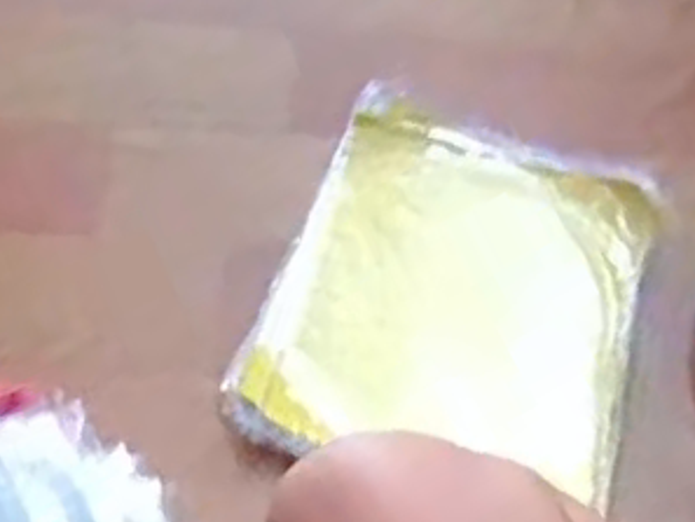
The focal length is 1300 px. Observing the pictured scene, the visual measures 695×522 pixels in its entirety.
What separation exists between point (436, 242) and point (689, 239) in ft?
0.577

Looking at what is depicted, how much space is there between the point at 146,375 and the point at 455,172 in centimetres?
21.7

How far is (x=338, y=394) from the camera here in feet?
2.297

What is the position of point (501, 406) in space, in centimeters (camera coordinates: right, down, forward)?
(8.3, 7.8, 71.5)

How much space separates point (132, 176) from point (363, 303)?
0.513 feet

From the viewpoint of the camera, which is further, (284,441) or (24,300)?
(24,300)

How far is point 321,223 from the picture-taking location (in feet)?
2.461

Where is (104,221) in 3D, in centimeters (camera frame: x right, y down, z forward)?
(-14.3, -2.3, 75.7)

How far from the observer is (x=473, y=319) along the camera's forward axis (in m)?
0.736

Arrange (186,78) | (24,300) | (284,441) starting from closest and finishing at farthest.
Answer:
1. (284,441)
2. (24,300)
3. (186,78)

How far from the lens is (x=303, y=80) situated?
858 millimetres

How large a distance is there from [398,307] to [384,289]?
13 mm

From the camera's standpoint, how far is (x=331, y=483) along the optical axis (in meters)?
0.602

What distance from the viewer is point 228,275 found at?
29.42 inches

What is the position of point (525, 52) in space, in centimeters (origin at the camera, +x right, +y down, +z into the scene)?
(12.0, -14.1, 89.3)

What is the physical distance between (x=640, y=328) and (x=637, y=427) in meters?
0.058

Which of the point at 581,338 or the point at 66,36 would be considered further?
the point at 66,36

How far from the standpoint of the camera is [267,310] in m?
0.724

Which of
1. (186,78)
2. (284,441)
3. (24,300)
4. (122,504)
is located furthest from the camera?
(186,78)

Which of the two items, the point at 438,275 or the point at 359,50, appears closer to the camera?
the point at 438,275

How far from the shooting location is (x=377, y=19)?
88.3 centimetres

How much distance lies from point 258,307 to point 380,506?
18.2 centimetres

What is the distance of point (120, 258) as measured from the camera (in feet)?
2.472
